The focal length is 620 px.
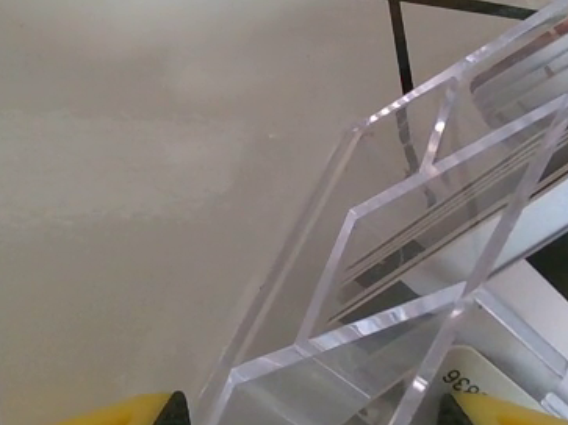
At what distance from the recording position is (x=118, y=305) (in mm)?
108

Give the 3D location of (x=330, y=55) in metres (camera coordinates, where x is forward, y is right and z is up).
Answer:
(0.140, 0.011, 0.036)

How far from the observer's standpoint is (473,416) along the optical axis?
7.9cm

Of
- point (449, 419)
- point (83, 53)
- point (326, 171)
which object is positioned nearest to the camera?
point (449, 419)

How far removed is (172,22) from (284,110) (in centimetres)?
2.9

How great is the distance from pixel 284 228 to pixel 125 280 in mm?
35

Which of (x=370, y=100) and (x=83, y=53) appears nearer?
(x=83, y=53)

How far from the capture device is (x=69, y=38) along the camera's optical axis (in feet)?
0.358

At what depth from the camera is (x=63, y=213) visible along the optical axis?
105 millimetres

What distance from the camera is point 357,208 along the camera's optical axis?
13.0cm

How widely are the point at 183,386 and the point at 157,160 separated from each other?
0.136 ft

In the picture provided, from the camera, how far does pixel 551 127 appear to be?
0.292 ft

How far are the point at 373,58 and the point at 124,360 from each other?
3.50 inches

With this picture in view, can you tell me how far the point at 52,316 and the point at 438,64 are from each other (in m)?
0.112

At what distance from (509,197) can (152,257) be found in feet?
0.203

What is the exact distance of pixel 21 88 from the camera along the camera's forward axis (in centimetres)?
10.4

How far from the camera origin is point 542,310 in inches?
3.80

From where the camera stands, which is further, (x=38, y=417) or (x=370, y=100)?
(x=370, y=100)

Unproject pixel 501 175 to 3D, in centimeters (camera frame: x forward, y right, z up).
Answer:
(9.4, 3.3, 0.6)

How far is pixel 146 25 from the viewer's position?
11.7 cm

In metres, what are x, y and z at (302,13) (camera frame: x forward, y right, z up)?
(0.138, 0.004, 0.045)

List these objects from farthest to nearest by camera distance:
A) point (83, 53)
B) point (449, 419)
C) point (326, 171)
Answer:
1. point (326, 171)
2. point (83, 53)
3. point (449, 419)
